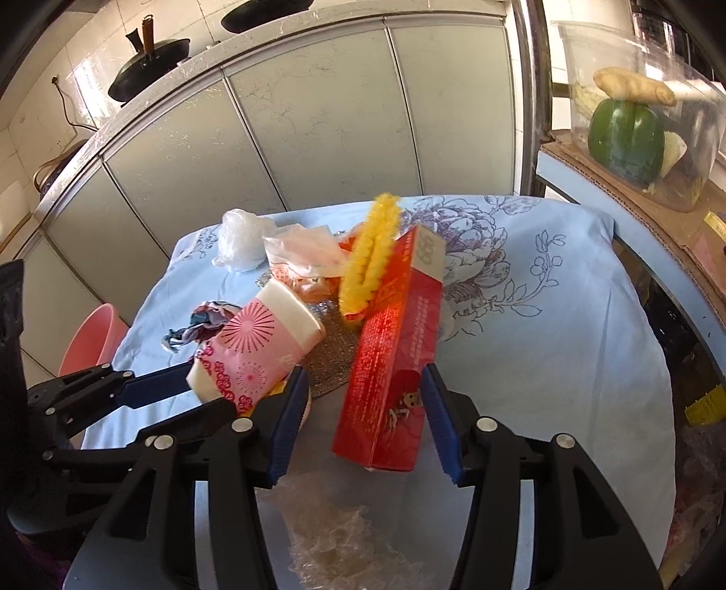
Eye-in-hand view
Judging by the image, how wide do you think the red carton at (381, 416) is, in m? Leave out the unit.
0.041
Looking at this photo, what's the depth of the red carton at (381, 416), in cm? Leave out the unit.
11.4
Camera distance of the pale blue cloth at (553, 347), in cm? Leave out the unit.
14.7
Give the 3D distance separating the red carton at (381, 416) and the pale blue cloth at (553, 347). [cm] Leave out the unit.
11.9
